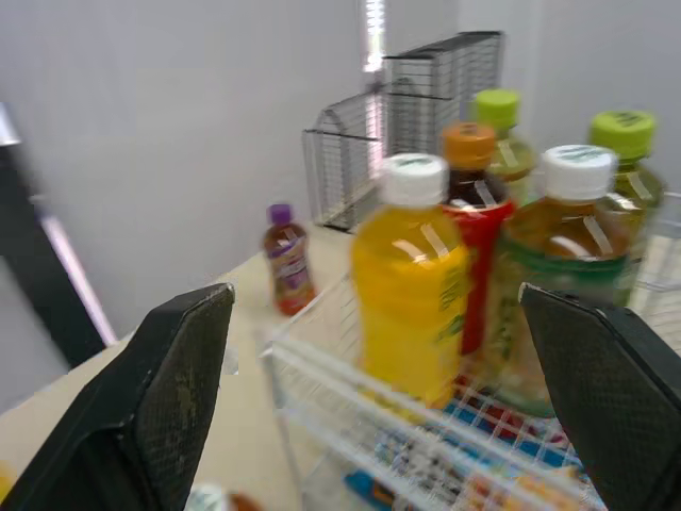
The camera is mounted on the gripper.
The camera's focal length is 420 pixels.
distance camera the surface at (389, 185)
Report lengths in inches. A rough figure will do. It's 8 in away.
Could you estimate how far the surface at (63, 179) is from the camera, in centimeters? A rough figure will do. Maybe 61 cm.
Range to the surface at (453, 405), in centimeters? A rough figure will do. Roughly 29 cm from the viewpoint.
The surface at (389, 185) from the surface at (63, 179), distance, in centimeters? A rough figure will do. Approximately 60 cm.
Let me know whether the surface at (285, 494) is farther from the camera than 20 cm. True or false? True.
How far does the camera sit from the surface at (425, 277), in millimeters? Looks like 195 mm.
